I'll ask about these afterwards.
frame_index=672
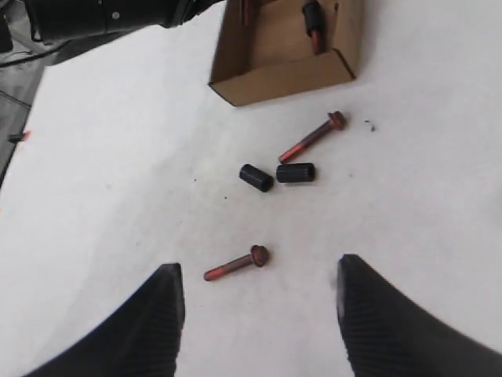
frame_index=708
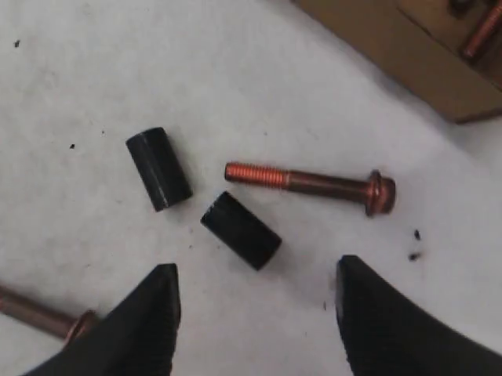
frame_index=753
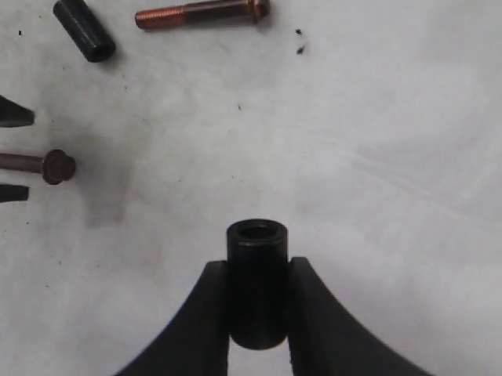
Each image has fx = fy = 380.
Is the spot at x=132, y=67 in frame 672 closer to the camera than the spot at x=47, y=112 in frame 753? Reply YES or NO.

NO

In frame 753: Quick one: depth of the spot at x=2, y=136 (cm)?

Roughly 21.6 centimetres

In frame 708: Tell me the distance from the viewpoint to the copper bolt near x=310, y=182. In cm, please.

Roughly 15.9 centimetres

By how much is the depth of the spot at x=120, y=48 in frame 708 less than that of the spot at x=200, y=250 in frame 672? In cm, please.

22.9 centimetres

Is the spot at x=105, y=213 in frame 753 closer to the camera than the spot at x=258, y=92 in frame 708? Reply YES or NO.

NO

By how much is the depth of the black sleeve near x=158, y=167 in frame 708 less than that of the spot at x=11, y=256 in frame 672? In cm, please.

43.5 centimetres

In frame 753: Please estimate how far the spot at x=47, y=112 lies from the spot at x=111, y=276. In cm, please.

Roughly 9.8 centimetres

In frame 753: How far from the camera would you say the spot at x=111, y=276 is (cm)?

Roughly 22.0 centimetres

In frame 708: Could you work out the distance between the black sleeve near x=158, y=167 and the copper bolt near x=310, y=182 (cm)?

Roughly 6.2 centimetres

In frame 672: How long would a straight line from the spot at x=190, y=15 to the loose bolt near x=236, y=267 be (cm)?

Roughly 24.3 centimetres

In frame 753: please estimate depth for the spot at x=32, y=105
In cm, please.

Roughly 21.2 centimetres

